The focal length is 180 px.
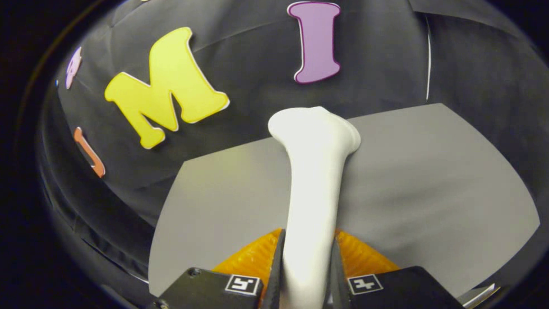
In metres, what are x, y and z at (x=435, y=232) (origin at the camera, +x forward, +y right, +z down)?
(0.095, 0.136, 0.080)

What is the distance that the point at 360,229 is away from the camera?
13.3 centimetres

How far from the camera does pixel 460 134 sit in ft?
0.523

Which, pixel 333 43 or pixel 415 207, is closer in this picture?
pixel 415 207

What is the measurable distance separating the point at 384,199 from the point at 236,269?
14.8cm

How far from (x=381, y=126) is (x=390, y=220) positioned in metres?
0.175

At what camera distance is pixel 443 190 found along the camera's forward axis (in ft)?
0.394

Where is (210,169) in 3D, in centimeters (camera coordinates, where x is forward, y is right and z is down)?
(29.2, -10.9, 2.7)

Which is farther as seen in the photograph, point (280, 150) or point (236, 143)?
point (236, 143)

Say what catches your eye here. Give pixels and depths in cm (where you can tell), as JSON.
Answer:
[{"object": "white garment steamer", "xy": [312, 190]}, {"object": "grey tabletop", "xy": [438, 190], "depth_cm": 12.4}]

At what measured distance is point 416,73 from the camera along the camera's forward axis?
365 mm

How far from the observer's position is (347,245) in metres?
0.103

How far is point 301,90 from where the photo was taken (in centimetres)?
52.0

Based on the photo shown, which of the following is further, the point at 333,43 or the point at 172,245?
the point at 333,43

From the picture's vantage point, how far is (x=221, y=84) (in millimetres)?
444

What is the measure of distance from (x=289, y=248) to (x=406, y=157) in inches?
7.06

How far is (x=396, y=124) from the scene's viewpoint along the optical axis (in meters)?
0.233

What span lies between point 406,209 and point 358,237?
5.7cm
